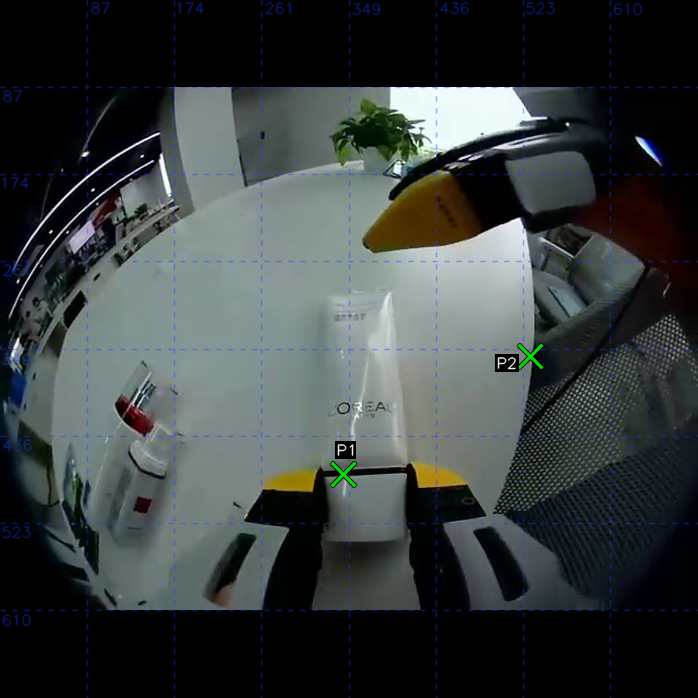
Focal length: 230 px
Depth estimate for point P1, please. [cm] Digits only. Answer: 9.9
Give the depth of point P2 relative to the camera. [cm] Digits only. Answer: 16.6
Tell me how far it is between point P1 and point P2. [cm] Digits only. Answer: 18.4
